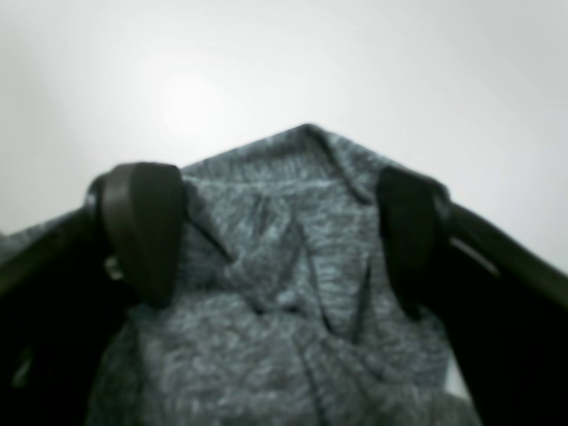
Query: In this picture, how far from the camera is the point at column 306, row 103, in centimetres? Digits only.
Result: 11.9
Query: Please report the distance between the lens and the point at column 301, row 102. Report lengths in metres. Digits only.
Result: 0.119
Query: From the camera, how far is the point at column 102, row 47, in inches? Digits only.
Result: 5.0
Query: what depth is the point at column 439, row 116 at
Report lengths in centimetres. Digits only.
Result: 11.7
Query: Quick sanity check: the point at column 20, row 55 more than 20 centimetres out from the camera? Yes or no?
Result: no
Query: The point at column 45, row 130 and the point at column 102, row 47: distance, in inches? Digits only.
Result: 1.6
